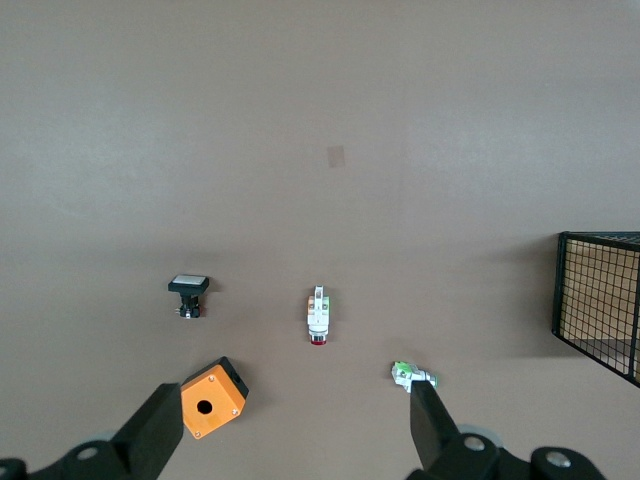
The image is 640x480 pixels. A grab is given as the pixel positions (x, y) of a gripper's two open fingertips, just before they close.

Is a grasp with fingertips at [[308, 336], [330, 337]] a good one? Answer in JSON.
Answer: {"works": true}

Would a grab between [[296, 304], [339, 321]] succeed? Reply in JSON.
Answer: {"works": true}

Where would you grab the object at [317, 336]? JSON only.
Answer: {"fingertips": [[302, 314], [335, 314]]}

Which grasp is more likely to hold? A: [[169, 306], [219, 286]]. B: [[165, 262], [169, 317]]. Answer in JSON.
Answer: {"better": "A", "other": "slips"}

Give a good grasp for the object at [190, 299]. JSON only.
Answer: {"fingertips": [[161, 281], [219, 293]]}

